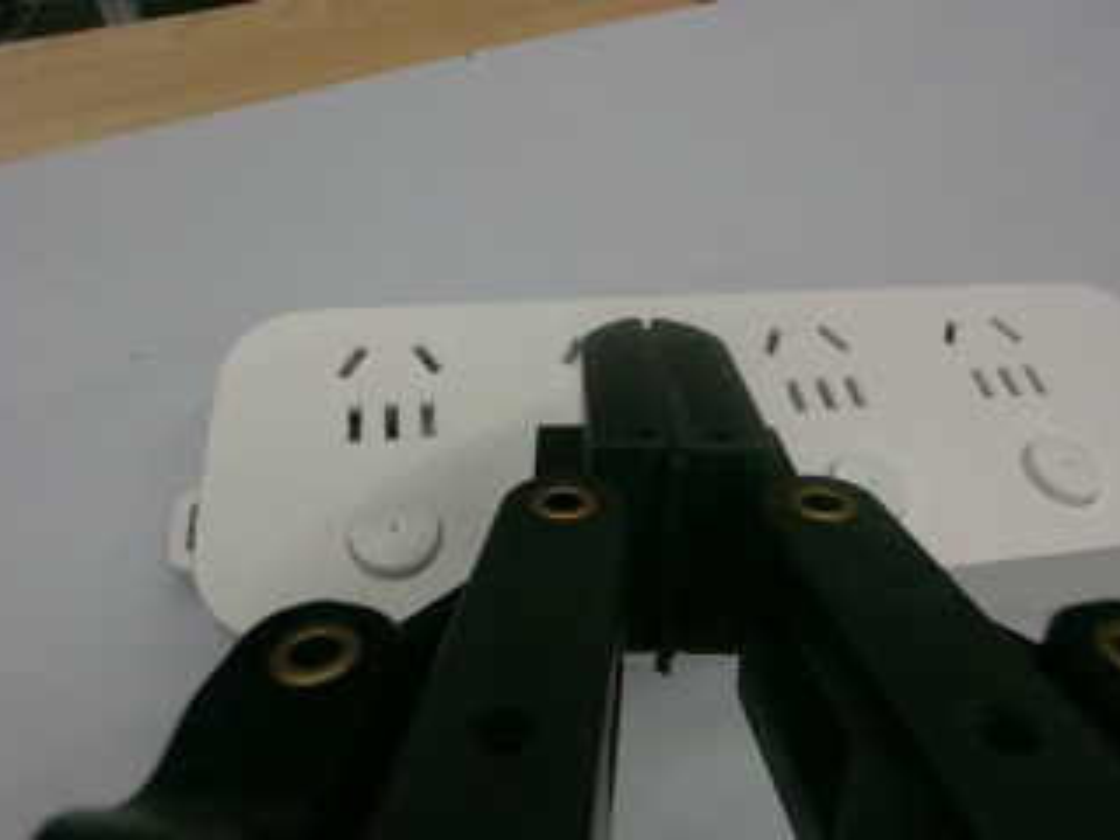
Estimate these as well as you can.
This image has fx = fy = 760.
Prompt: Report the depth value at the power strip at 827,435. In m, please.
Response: 0.15 m.

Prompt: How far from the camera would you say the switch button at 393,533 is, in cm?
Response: 12 cm.

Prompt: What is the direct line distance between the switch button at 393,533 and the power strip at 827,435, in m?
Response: 0.08 m.

